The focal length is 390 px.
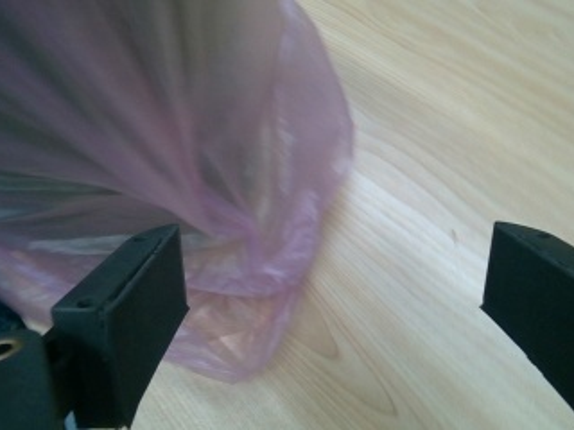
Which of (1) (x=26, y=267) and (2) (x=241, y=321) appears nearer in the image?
(2) (x=241, y=321)

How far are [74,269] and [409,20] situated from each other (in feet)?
1.058

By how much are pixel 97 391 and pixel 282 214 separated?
18.8 cm

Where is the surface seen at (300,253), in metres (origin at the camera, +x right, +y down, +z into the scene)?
(0.008, 0.023, 0.236)

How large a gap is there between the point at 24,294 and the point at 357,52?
0.295 metres

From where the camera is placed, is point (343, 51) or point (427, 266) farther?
point (343, 51)

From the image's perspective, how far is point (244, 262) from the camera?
237mm

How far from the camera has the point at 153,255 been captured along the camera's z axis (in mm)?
85

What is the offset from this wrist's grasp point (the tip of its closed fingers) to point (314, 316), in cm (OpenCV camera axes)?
(0.3, 5.0, 10.7)

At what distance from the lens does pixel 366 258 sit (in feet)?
0.759

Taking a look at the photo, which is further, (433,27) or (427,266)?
(433,27)

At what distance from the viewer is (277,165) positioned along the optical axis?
26.4cm

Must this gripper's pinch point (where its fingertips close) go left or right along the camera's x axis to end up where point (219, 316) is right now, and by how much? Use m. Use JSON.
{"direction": "left", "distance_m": 0.051}

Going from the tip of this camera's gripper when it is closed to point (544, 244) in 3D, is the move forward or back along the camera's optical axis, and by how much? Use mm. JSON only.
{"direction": "back", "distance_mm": 31}

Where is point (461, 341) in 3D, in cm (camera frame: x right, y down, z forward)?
(9.4, 6.8, 20.5)

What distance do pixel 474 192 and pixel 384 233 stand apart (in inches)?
2.59

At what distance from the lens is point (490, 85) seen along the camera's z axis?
28.7 cm

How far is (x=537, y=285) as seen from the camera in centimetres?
7.8

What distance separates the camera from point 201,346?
0.710 feet

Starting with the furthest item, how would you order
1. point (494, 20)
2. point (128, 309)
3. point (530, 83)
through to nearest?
1. point (494, 20)
2. point (530, 83)
3. point (128, 309)

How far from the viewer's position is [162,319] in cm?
8.6

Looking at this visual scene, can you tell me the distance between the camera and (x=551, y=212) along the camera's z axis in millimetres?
234

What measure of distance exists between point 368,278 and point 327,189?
65 mm

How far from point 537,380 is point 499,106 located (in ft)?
0.609

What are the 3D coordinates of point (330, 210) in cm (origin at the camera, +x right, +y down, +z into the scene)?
(2.8, -0.3, 24.9)

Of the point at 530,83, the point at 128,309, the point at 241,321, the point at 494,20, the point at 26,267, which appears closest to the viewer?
the point at 128,309

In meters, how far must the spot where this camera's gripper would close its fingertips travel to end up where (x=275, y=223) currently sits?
0.136
